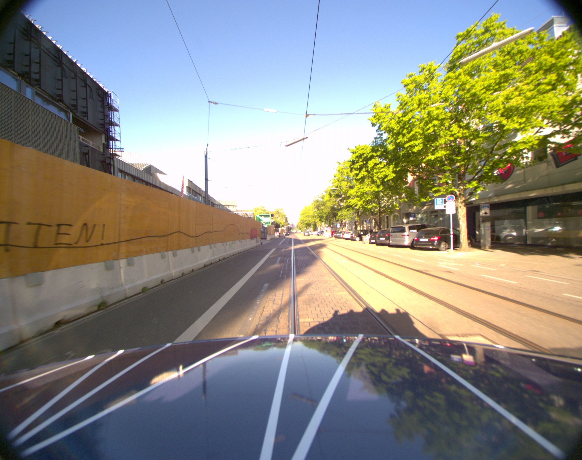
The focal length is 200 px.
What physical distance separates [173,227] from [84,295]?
11.5 ft

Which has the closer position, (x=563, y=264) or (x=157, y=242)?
(x=157, y=242)

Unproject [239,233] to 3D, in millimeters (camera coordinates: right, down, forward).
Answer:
(-4262, 105, 16580)

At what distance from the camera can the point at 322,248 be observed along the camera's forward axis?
19733 mm

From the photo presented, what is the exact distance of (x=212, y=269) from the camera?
9.82m

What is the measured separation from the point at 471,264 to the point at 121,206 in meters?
13.9

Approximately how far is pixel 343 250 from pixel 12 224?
17.0 metres

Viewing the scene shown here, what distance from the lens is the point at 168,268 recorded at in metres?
7.03

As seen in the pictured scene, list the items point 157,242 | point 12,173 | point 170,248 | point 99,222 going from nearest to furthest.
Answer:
point 12,173
point 99,222
point 157,242
point 170,248

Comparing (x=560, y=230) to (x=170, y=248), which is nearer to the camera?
(x=170, y=248)

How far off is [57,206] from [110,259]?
1.61 m

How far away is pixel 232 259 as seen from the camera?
13319 millimetres

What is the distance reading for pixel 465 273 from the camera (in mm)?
7905

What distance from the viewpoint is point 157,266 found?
256 inches

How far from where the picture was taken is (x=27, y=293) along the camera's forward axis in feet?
10.8

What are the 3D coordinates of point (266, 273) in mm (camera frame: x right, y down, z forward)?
(-1033, 1670, 8293)

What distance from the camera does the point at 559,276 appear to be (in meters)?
7.09

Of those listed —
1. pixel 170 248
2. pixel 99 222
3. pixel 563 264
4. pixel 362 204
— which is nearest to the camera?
pixel 99 222

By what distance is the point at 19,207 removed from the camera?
3.17m

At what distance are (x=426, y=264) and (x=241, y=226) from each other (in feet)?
42.8

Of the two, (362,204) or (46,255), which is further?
(362,204)

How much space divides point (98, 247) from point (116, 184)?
5.08 ft

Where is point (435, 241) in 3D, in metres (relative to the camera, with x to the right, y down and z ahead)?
(9.18, 0.61, 13.13)
